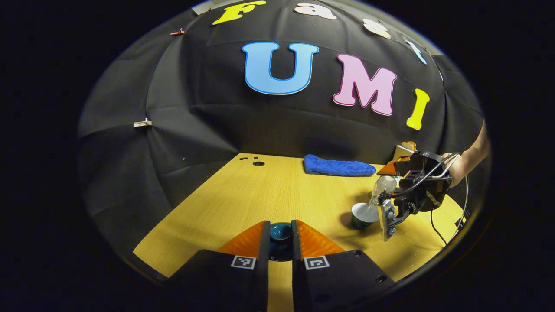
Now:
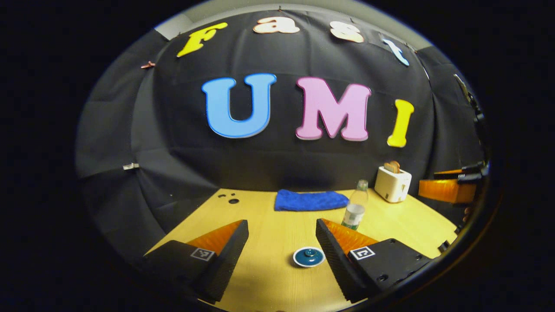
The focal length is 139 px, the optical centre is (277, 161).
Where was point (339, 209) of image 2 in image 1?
[367, 176]
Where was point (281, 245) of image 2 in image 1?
[325, 203]
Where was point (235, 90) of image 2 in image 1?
[278, 53]
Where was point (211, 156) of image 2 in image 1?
[240, 114]
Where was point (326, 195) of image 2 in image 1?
[352, 163]
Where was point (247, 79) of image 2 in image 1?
[291, 46]
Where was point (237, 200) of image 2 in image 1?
[262, 163]
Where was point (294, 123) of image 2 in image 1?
[331, 89]
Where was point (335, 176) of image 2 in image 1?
[360, 146]
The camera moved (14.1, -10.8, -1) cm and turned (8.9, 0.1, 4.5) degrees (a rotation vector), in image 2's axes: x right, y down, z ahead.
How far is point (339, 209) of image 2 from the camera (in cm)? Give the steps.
In image 1: (367, 176)
Lens distortion: too large to triangulate
Depth by eye ≈ 54.2 cm
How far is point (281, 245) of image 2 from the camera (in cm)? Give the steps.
In image 1: (325, 203)
Lens distortion: too large to triangulate
Depth by eye ≈ 35.7 cm
